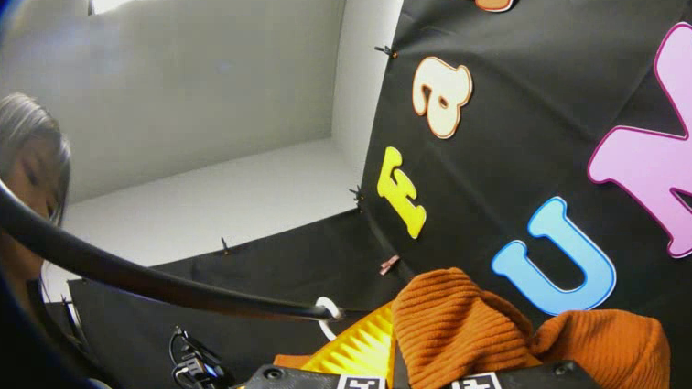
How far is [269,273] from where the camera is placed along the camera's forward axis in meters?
1.228

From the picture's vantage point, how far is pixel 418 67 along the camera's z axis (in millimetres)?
749

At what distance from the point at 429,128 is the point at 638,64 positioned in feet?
1.927

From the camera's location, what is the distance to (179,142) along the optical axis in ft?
6.522

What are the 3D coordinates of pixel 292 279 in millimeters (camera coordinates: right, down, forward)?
(-242, 410, 1197)

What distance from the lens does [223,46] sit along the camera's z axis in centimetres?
155.9

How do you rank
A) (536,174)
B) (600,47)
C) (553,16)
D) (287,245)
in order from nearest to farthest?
1. (600,47)
2. (553,16)
3. (536,174)
4. (287,245)

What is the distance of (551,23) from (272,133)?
7.318 feet

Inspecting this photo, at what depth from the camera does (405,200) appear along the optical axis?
3.286 feet

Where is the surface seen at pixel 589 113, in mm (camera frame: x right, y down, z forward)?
(392, -142, 337)

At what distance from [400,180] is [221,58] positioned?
1536 millimetres

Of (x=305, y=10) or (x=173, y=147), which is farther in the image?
(x=173, y=147)

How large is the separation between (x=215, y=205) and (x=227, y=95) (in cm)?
89.7

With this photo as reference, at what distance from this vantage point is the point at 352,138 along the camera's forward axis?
6.914 feet

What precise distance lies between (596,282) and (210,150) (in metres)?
2.470

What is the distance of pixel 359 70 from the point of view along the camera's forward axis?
172.5 centimetres

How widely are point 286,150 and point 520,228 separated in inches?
84.37

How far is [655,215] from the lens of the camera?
0.260 m

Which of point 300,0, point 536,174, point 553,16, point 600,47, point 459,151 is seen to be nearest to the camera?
point 600,47

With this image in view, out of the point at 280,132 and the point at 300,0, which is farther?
the point at 280,132

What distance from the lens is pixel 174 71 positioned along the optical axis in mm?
1518

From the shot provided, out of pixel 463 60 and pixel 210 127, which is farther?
pixel 210 127

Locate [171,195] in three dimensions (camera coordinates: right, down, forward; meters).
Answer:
(-1.475, 0.057, 2.136)
